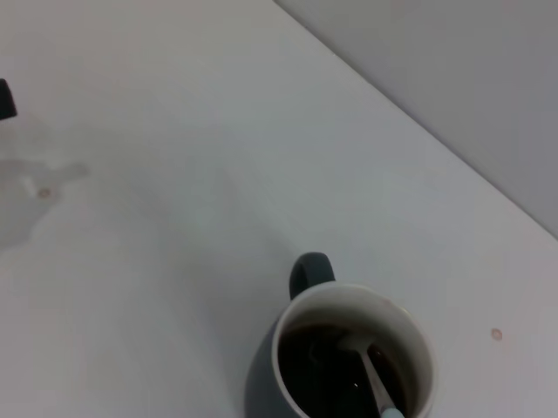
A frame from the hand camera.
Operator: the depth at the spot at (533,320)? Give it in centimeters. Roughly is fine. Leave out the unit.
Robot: 38
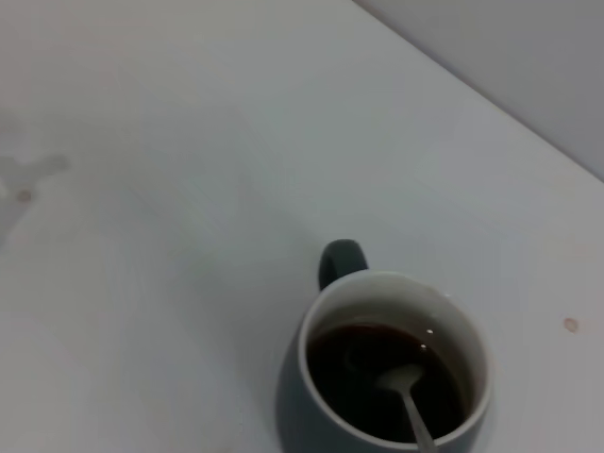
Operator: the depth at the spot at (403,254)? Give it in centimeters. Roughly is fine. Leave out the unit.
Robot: 39
